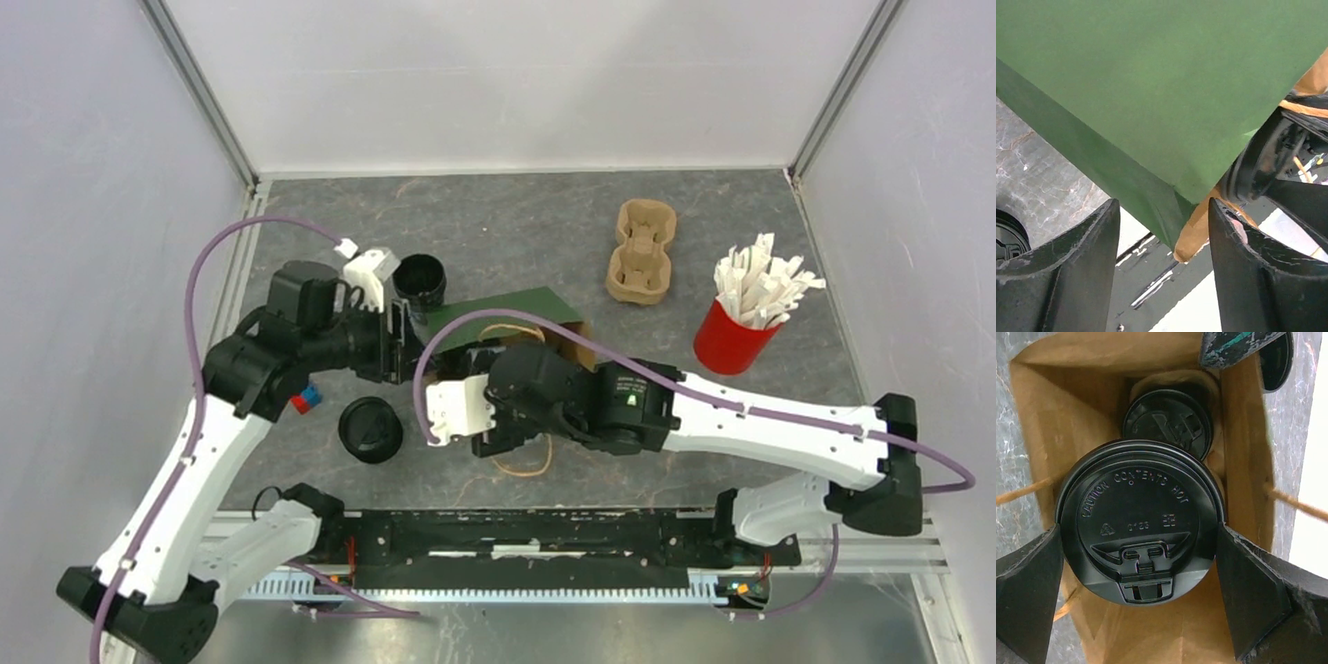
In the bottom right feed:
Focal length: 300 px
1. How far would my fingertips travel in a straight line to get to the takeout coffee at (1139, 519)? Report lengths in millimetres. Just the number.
10
